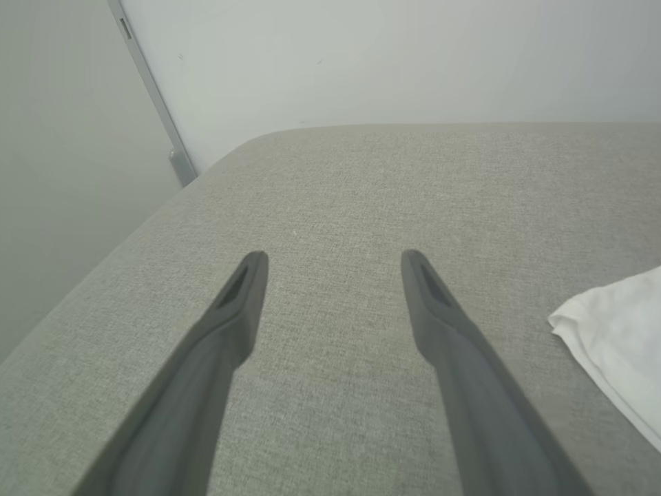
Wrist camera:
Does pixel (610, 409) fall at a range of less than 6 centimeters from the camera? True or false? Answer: False.
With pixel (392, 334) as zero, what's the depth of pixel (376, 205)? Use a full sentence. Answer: From the camera, pixel (376, 205) is more distant than pixel (392, 334) by 9.1 centimeters.
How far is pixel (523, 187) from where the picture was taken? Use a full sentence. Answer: Pixel (523, 187) is at a depth of 26.5 centimeters.
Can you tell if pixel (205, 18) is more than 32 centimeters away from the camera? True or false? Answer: True.
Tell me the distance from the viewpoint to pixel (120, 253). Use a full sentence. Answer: The depth of pixel (120, 253) is 33.1 centimeters.
